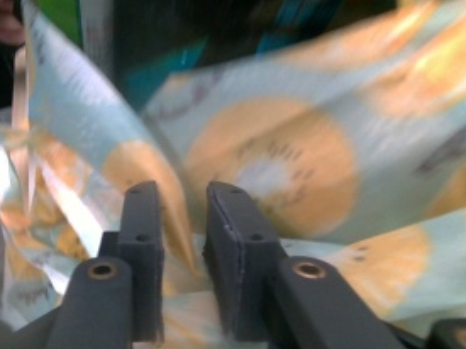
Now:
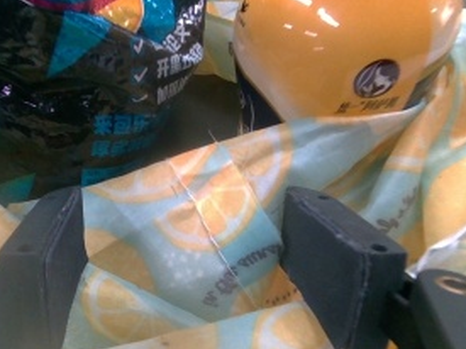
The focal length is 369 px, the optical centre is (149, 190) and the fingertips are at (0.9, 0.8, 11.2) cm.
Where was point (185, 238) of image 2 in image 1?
[390, 105]
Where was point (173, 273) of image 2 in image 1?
[376, 146]
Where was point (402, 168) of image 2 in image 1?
out of view
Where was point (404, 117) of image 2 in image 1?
out of view
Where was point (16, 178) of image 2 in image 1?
[185, 45]
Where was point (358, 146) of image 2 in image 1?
out of view
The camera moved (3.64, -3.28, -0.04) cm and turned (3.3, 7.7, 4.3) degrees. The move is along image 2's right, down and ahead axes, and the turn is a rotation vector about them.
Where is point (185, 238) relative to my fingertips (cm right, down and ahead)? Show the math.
In image 1: (390, 105)
Lens distortion: small
Without the rotation = (390, 105) rotated by (-3.3, -7.7, -4.3) degrees = (317, 118)
Parallax in x = 317 − 185 = 132 px
Pixels from centre = 317 − 149 = 168 px
Depth = (focal length × move right − pixels from centre × move ahead) / parallax = (369 × 3.64 − 168 × (-0.04)) / 132 = (1343.16 − (-6.72)) / 132 = 1349.88 / 132 = 10.2 cm
Right of the camera = (x − centre x) × depth / focal length = (185 − 149) × 10.2 / 369 = 1.0 cm
Down from the camera = (y − centre y) × depth / focal length = (238 − 190) × 10.2 / 369 = 1.3 cm
From the fingertips = (right, down, depth) − fingertips = (1.0, 1.3, 10.2) − (0.9, 0.8, 11.2) = (0.1, 0.5, -1.0) cm
Between the fingers? yes
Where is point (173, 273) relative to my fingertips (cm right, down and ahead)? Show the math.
In image 1: (376, 146)
Lens distortion: small
Without the rotation = (376, 146) rotated by (-3.3, -7.7, -4.3) degrees = (309, 156)
Parallax in x = 309 − 173 = 136 px
Pixels from centre = 309 − 149 = 160 px
Depth = (focal length × move right − pixels from centre × move ahead) / parallax = (369 × 3.64 − 160 × (-0.04)) / 136 = (1343.16 − (-6.4)) / 136 = 1349.56 / 136 = 9.9 cm
Right of the camera = (x − centre x) × depth / focal length = (173 − 149) × 9.9 / 369 = 0.6 cm
Down from the camera = (y − centre y) × depth / focal length = (273 − 190) × 9.9 / 369 = 2.2 cm
From the fingertips = (right, down, depth) − fingertips = (0.6, 2.2, 9.9) − (0.9, 0.8, 11.2) = (-0.3, 1.4, -1.3) cm
Between the fingers? yes
